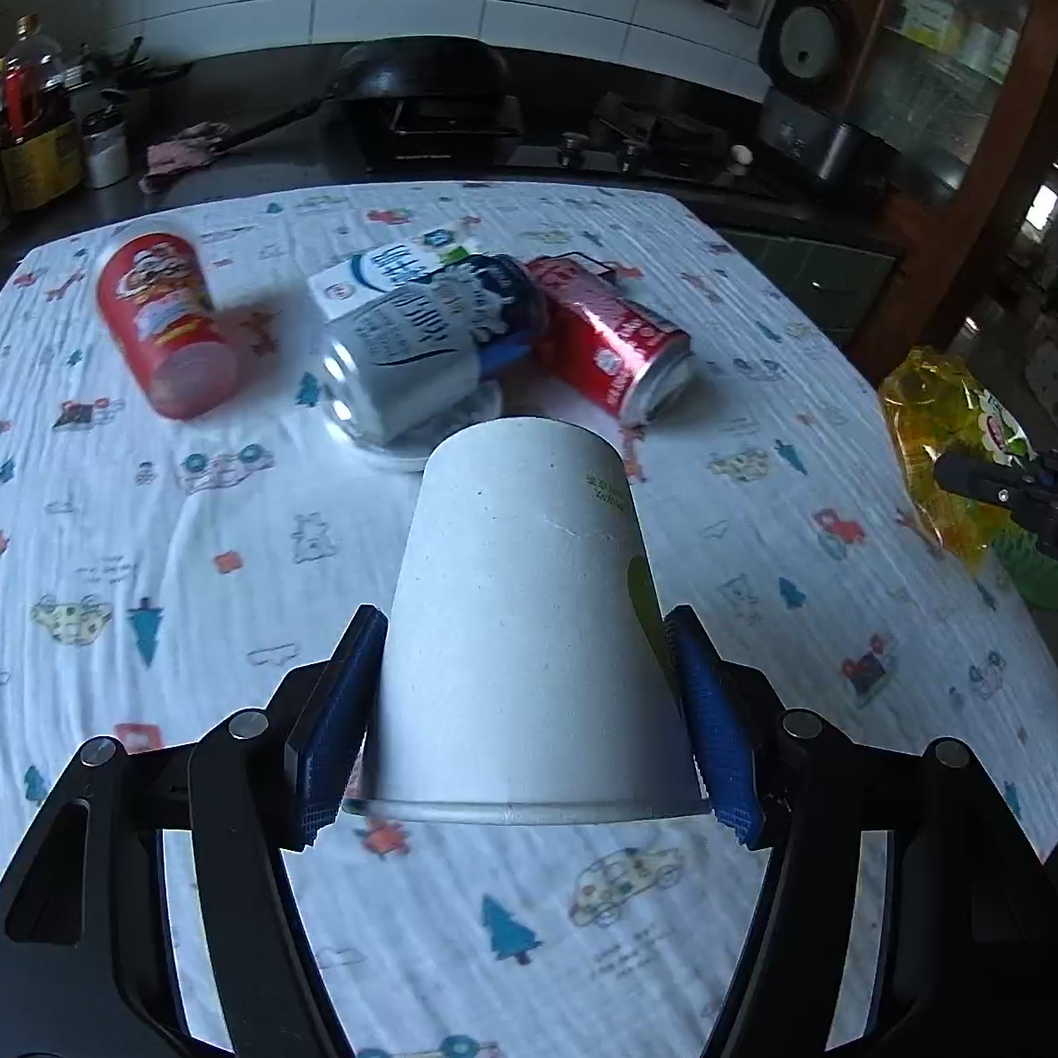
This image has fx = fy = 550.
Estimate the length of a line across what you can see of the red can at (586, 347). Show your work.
Physical size ~ 6.1 cm
Edge pixels: (559, 379), (628, 300)
Size in the image = sqrt((628 - 559)**2 + (379 - 300)**2) = 105 px
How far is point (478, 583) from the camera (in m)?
0.097
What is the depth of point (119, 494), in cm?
23.1
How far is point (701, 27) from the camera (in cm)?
90.1
